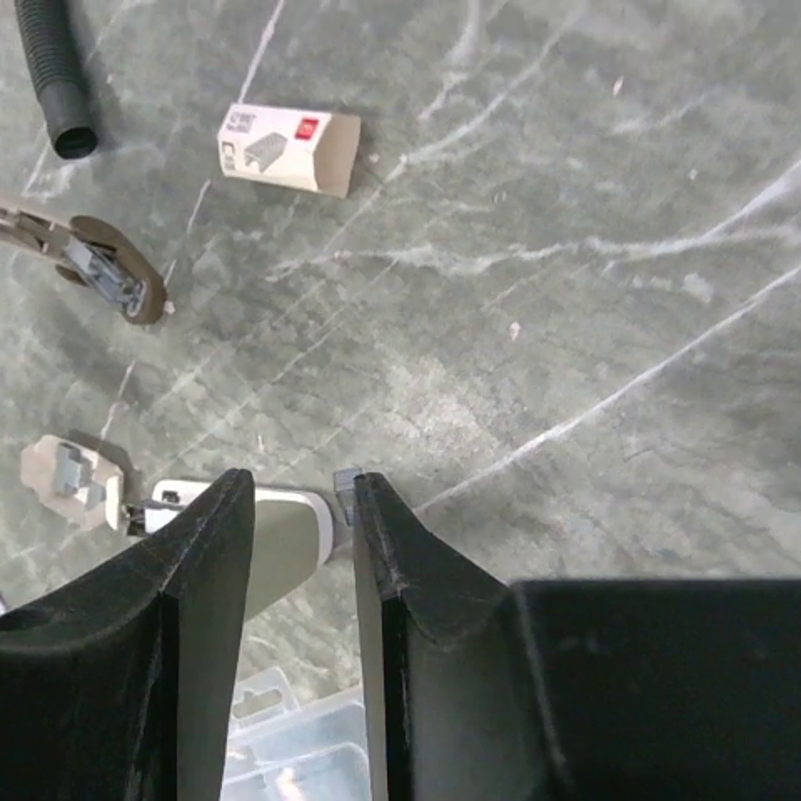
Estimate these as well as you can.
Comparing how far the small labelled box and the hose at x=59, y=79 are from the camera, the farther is the hose.
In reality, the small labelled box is 27 mm wide.
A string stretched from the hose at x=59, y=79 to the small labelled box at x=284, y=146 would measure 174 mm.
